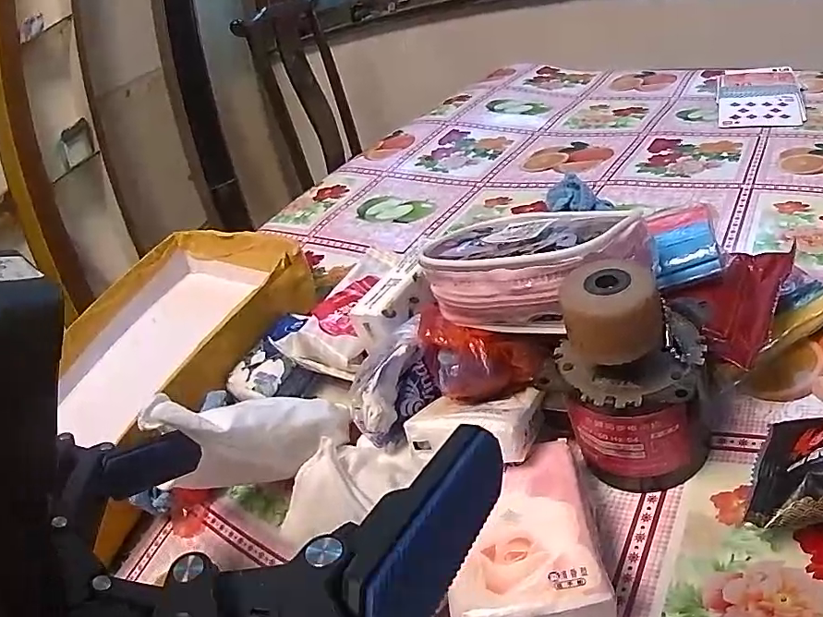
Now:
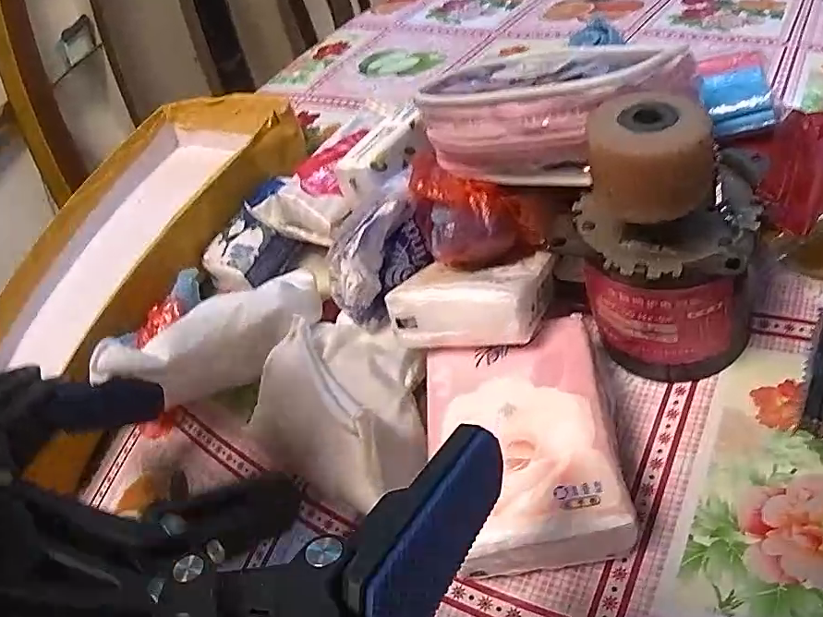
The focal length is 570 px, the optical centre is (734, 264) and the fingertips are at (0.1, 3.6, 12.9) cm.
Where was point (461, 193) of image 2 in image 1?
[462, 340]
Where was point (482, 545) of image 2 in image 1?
[490, 615]
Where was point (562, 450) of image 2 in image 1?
[554, 545]
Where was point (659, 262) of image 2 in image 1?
[624, 395]
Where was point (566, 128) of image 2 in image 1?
[545, 290]
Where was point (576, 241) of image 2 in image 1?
[558, 379]
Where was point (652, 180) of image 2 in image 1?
[611, 333]
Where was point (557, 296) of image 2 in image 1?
[546, 423]
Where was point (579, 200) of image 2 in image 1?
[559, 346]
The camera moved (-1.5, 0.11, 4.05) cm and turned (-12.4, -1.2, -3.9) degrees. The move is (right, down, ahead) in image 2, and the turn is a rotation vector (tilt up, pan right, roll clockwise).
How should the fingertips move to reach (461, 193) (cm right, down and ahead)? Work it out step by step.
Match in image 1: (462, 340)
Lens distortion: too large to triangulate
Depth ~ 17.7 cm
Right of the camera ~ -9.3 cm
Down from the camera ~ -2.4 cm
Offset = (right, down, depth) - fingertips = (-9.3, -2.4, 17.7) - (0.1, 3.6, 12.9) = (-9.4, -6.0, 4.8) cm
Is that point where the fingertips would close? no
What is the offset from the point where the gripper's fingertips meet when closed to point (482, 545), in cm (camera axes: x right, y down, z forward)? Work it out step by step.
Match in image 1: (490, 615)
Lens distortion: too large to triangulate
Depth ~ 12.3 cm
Right of the camera ~ -6.5 cm
Down from the camera ~ 7.2 cm
Offset = (right, down, depth) - fingertips = (-6.5, 7.2, 12.3) - (0.1, 3.6, 12.9) = (-6.6, 3.6, -0.6) cm
Is that point where the fingertips would close? no
